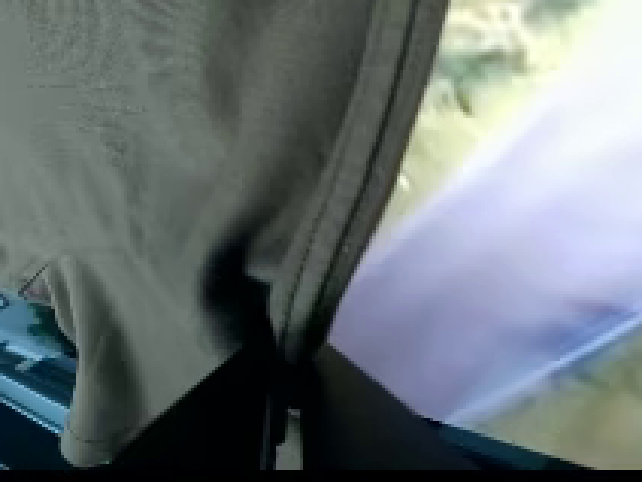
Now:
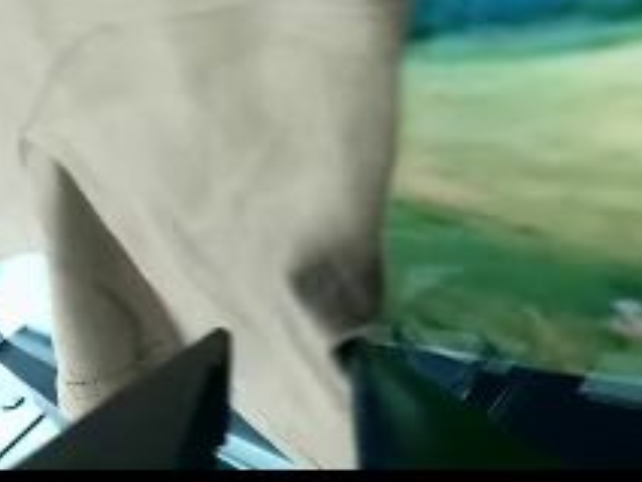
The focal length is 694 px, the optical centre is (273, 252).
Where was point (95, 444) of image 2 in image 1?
on the gripper
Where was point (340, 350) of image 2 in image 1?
moved
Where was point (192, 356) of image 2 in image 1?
on the gripper
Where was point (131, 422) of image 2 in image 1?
on the gripper
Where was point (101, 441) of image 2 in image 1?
on the gripper
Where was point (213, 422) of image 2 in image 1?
on the gripper
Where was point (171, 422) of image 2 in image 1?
on the gripper
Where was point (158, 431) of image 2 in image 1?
on the gripper
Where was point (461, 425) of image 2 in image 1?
on the gripper
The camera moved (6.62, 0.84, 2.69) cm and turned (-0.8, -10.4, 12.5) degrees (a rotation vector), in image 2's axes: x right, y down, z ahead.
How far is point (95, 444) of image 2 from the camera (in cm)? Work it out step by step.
In image 1: it moves with the camera, so can't triangulate
Estimated depth ≈ 10.3 cm
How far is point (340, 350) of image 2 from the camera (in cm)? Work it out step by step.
In image 1: it moved, so can't triangulate
Estimated depth ≈ 15.6 cm
